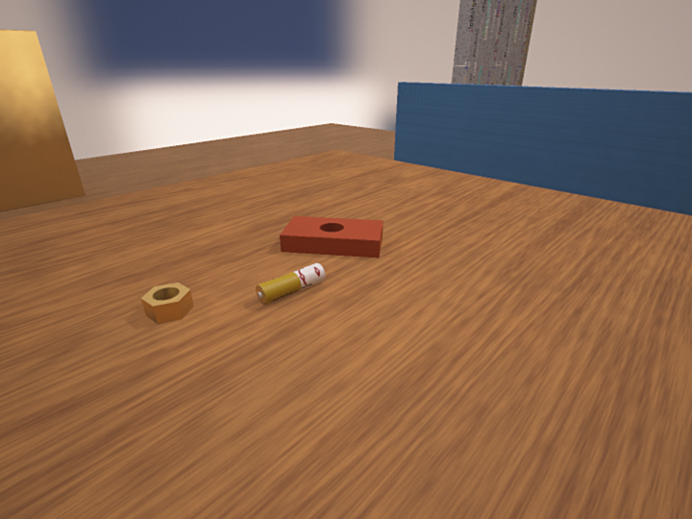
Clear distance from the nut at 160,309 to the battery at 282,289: 1.6 inches
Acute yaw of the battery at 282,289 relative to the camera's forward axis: 49 deg
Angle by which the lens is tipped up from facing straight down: 64 deg
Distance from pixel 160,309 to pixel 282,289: 3.0 inches
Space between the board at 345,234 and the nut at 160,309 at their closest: 3.8 inches
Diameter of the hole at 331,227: 0.9 inches
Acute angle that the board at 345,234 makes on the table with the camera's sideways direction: 8 deg
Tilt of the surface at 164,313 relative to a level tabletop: 90 deg
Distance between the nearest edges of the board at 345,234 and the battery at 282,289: 1.6 inches
